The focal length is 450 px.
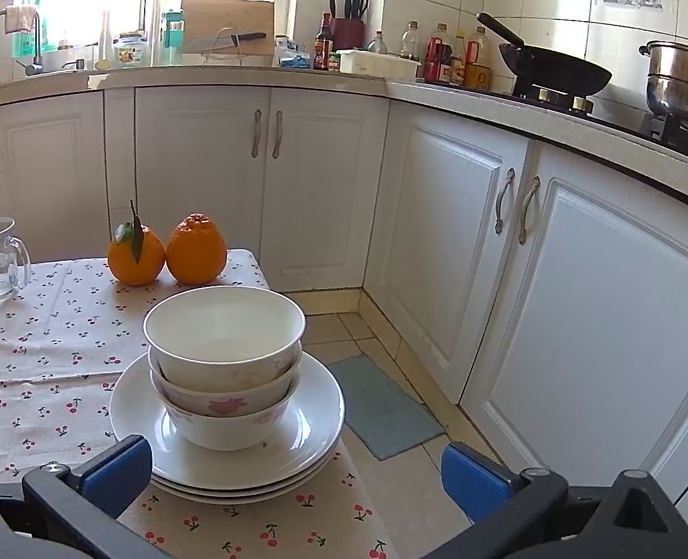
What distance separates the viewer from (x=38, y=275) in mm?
542

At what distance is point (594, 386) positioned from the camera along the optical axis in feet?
2.323

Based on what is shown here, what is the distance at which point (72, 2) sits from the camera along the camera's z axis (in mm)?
1261

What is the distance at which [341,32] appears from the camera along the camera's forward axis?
1.546 meters

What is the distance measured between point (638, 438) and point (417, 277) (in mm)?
772

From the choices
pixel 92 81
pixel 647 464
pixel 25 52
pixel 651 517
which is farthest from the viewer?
pixel 25 52

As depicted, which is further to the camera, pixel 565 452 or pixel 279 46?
pixel 279 46

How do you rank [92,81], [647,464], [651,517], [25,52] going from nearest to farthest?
[651,517] < [647,464] < [92,81] < [25,52]

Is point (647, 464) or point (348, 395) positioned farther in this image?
point (348, 395)

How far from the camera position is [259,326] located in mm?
327

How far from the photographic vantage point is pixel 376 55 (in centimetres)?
128.3

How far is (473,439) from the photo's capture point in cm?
103.4

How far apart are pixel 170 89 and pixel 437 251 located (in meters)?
0.844

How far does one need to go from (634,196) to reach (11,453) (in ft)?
2.849

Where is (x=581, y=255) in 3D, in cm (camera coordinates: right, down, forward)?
(43.1, -5.5, 73.7)

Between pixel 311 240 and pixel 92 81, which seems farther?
pixel 311 240

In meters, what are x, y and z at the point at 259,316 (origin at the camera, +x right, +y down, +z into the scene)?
(-0.063, 0.027, 0.330)

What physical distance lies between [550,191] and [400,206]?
59.1 cm

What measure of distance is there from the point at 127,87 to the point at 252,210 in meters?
0.533

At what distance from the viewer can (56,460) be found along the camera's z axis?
0.932 ft

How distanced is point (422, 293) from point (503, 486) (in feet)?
3.831

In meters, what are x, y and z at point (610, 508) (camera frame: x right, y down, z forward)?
(0.052, 0.041, 0.067)

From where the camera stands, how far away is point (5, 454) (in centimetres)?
27.2
